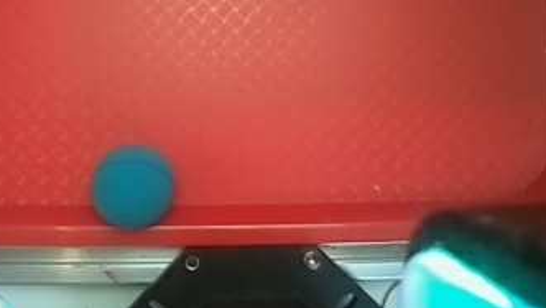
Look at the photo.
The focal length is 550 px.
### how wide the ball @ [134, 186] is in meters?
approx. 0.038 m

